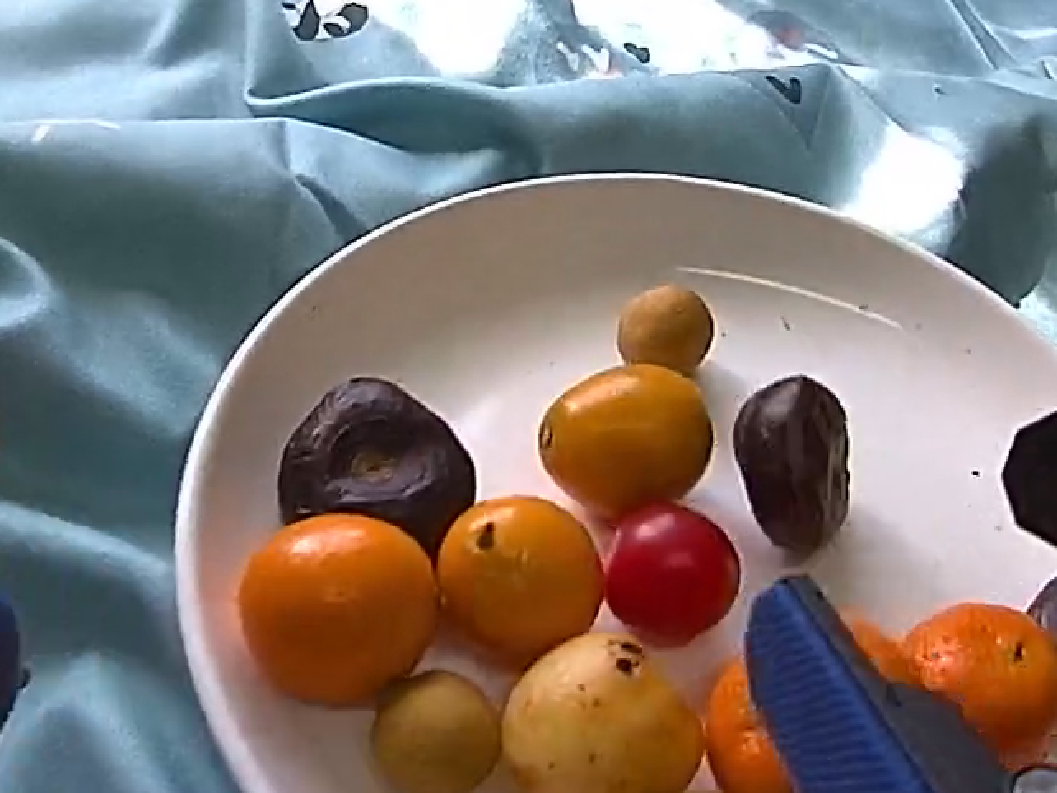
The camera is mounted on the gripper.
1. With respect to the orange tomato seen at [338, 596], where is the white plate seen at [483, 298] in depth from the camera: farther or closer?
farther
2. For the cherry tomato seen at [675, 573] to end up at the orange tomato seen at [338, 596], does it shift right or left?
left
3. Which direction, right or left, gets the cherry tomato seen at [675, 573] over to the white plate seen at [483, 298]?
left
4. Is the orange tomato seen at [338, 596] over 2cm across? (Y/N)
Y
5. In the image, should the orange tomato seen at [338, 596] move up or down to reach the white plate seen at [483, 298]?
up
6. To get the white plate seen at [483, 298] to the cherry tomato seen at [675, 573], which way does it have to go in the frame: down or up?
down
